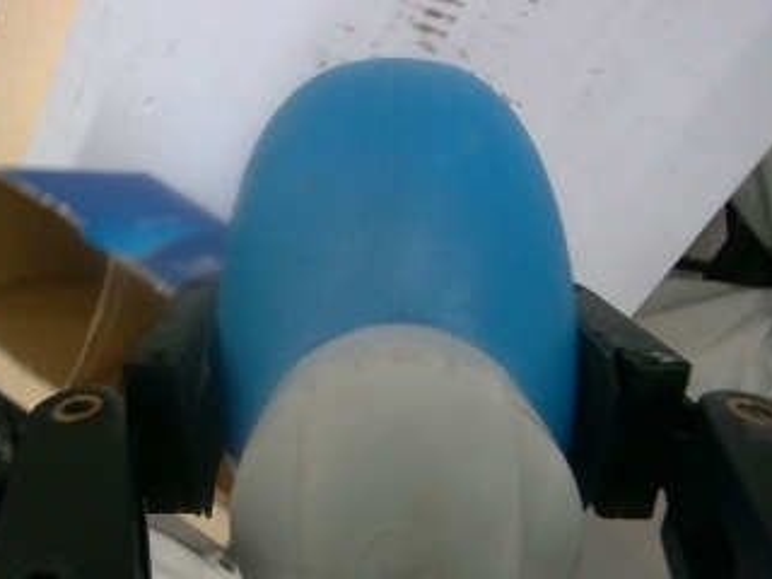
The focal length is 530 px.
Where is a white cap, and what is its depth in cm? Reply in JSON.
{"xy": [406, 481], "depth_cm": 5.5}
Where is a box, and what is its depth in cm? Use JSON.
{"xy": [54, 235], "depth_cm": 39.4}
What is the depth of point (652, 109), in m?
0.35
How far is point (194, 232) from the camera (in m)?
0.38
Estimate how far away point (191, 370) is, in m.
0.08
